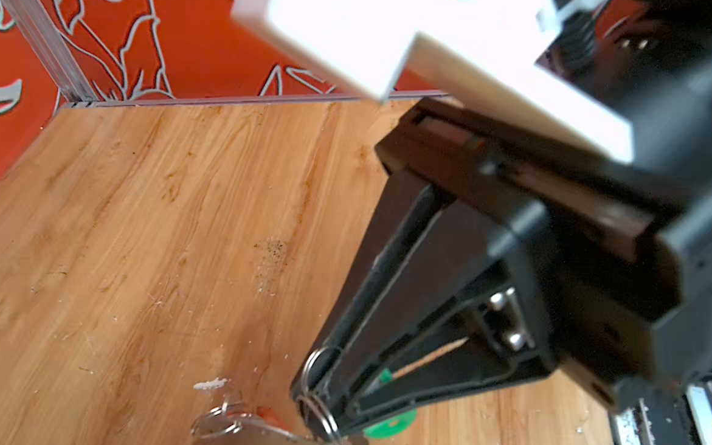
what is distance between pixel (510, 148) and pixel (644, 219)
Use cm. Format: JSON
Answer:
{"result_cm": 3.9}
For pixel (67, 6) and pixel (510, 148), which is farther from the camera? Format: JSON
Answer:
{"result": "pixel (67, 6)"}
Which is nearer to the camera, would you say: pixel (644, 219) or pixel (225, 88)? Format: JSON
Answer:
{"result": "pixel (644, 219)"}
